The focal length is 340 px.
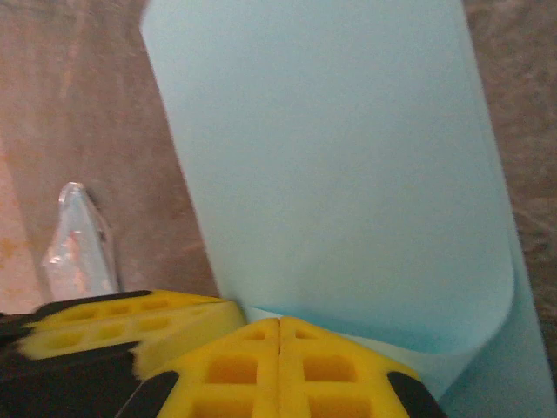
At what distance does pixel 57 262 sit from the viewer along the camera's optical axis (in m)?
0.29

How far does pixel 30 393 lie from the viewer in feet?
0.26

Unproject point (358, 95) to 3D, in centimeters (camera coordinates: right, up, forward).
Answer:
(1.6, 2.3, 7.2)

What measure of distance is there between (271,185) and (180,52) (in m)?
0.06

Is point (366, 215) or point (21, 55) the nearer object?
point (366, 215)

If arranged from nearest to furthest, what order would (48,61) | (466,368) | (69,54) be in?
(466,368) → (69,54) → (48,61)

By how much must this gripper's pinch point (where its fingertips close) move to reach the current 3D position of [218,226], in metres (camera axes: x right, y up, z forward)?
(-0.023, 0.028, 0.026)

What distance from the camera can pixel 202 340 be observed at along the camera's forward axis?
101 mm

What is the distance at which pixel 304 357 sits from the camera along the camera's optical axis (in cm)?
7.0

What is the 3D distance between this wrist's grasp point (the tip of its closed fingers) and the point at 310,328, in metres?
0.01

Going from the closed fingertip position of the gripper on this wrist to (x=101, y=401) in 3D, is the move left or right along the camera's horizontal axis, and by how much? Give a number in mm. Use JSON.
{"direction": "left", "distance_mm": 45}

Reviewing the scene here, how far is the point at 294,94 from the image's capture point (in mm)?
84

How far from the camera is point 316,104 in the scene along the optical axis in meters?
0.08

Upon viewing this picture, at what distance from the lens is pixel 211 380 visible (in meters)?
0.07

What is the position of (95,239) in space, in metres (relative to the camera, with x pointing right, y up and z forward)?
(-0.122, -0.022, 0.221)

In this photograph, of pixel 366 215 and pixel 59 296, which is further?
pixel 59 296

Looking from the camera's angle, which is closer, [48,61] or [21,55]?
[48,61]

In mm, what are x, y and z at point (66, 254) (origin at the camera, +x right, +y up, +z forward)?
(-172, -39, 270)

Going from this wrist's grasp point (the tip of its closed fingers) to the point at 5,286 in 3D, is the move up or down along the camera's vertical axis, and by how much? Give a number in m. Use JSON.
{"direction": "down", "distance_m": 0.087}

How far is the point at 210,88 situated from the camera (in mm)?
108

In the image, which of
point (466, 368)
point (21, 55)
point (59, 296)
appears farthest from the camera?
point (59, 296)

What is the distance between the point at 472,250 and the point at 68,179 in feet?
0.92

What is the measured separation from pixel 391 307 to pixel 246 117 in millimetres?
63

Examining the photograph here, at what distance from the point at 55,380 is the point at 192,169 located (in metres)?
0.07

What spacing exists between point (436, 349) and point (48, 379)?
3.47 inches

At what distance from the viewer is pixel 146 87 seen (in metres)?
0.14

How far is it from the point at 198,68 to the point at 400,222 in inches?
3.22
